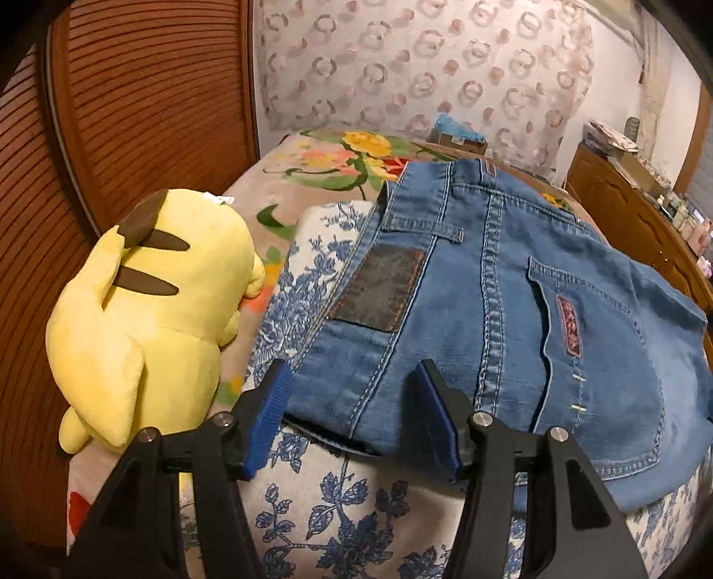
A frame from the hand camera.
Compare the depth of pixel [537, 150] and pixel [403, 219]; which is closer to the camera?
I'd say pixel [403, 219].
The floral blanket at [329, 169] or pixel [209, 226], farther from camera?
The floral blanket at [329, 169], it's more distant.
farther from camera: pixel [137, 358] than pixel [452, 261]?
yes
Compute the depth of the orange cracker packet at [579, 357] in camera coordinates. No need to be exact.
No orange cracker packet in view, so I can't say.
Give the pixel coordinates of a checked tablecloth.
I can't spot any checked tablecloth.
